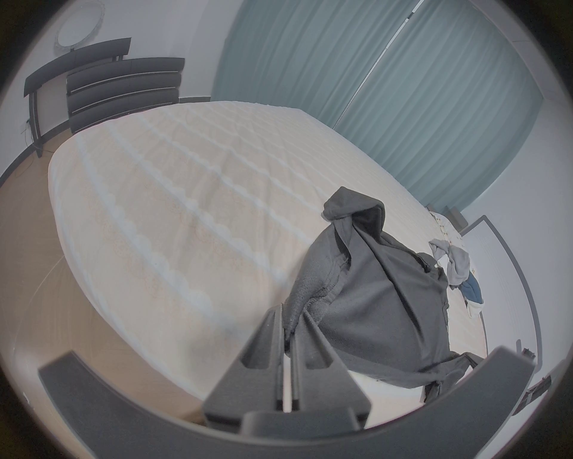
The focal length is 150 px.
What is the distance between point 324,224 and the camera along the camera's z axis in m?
0.266

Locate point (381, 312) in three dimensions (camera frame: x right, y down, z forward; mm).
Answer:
(145, 125, 192)

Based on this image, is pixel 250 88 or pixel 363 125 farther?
pixel 250 88

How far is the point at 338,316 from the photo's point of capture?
0.508 ft

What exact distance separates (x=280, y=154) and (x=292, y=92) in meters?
1.452

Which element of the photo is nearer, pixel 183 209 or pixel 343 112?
pixel 183 209

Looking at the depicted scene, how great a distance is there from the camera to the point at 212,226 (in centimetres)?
17.5

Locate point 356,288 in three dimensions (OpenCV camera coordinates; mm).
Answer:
(101, 84, 199)

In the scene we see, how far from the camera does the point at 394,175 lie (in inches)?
51.39

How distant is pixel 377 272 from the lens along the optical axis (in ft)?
0.810

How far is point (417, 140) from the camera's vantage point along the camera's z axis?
1.023 metres

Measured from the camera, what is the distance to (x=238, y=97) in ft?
4.696

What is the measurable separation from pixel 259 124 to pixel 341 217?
41.3 centimetres

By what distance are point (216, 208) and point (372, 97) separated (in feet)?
5.323

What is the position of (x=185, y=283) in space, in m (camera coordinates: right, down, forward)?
(-0.095, 0.052, 0.127)

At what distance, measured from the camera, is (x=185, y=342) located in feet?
0.323

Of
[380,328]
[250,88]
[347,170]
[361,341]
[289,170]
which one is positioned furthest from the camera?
[250,88]

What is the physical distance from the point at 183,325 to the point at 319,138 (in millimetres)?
771

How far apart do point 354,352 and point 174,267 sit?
0.212 meters

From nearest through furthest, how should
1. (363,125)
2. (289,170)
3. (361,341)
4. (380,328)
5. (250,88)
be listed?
1. (361,341)
2. (380,328)
3. (289,170)
4. (363,125)
5. (250,88)

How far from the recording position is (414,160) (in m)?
1.134

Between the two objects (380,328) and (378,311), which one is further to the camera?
(378,311)

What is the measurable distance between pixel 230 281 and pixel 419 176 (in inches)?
72.20
